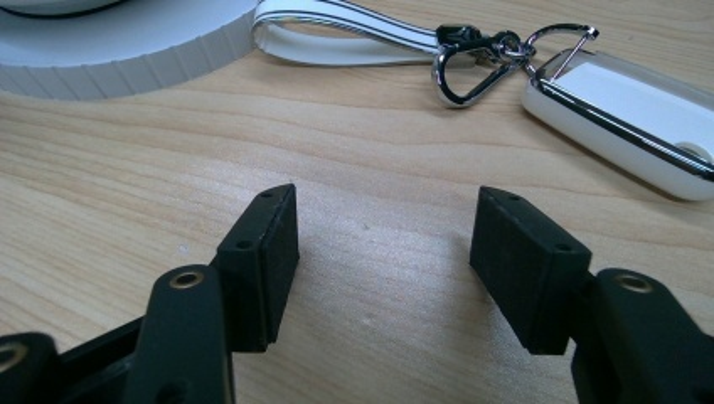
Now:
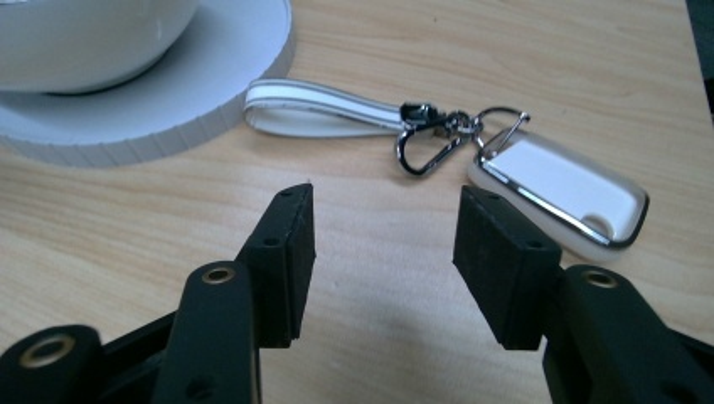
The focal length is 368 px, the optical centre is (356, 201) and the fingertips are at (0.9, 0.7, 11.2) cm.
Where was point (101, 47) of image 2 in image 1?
out of view
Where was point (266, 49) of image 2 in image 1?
out of view
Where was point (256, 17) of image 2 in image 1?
out of view
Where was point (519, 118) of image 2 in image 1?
[585, 35]
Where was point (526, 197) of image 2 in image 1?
[599, 119]
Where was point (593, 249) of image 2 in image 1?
[692, 181]
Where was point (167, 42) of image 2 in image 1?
out of view
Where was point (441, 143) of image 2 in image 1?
[485, 71]
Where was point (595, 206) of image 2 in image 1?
[689, 135]
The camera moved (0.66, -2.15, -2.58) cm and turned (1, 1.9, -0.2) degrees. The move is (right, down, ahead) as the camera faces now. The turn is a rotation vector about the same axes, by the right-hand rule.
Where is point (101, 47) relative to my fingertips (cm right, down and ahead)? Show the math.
In image 1: out of view, so can't triangulate
Depth ≈ 13.0 cm
Right of the camera = (x - centre x) * depth / focal length = (101 - 356) * 13.0 / 368 = -9.0 cm
Down from the camera = (y - centre y) * depth / focal length = (47 - 201) * 13.0 / 368 = -5.4 cm
Offset = (right, down, depth) - fingertips = (-9.0, -5.4, 13.0) - (0.9, 0.7, 11.2) = (-9.9, -6.1, 1.8) cm
Is that point where the fingertips would close? no
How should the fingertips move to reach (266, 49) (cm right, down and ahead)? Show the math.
In image 1: out of view, so can't triangulate
Depth ≈ 18.4 cm
Right of the camera = (x - centre x) * depth / focal length = (266 - 356) * 18.4 / 368 = -4.5 cm
Down from the camera = (y - centre y) * depth / focal length = (49 - 201) * 18.4 / 368 = -7.6 cm
Offset = (right, down, depth) - fingertips = (-4.5, -7.6, 18.4) - (0.9, 0.7, 11.2) = (-5.4, -8.3, 7.2) cm
Is that point where the fingertips would close? no
